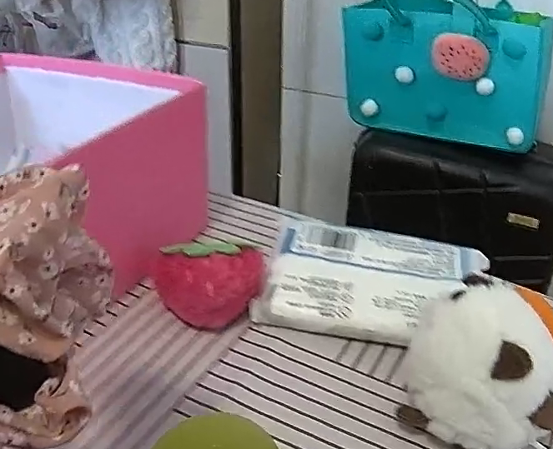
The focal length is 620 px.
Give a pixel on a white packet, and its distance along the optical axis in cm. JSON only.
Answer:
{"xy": [364, 283], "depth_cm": 35.0}

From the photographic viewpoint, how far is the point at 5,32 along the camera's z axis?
1.453 metres

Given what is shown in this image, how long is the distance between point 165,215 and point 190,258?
53 mm

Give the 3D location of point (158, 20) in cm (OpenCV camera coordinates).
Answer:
(-23.6, -44.0, 125.9)

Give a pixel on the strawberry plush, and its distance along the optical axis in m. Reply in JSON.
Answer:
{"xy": [209, 283], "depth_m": 0.327}

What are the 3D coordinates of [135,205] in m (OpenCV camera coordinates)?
(-0.079, -0.012, 0.347)

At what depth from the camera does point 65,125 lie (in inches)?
17.74

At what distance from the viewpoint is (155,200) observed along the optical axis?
1.197 ft

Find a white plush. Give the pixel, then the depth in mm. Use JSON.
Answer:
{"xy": [489, 362], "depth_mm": 241}

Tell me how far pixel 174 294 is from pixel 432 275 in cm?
15.0

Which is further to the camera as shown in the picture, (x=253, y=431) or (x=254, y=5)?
(x=254, y=5)

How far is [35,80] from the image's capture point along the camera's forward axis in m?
0.445

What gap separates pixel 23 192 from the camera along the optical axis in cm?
15.4

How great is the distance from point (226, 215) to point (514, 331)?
9.74 inches

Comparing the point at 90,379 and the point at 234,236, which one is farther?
the point at 234,236

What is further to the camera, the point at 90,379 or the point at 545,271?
the point at 545,271

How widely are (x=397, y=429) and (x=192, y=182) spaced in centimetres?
20.2

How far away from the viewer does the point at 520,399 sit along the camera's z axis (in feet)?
0.779

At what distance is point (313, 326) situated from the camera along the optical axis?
33.6cm

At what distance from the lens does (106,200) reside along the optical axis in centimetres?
32.2
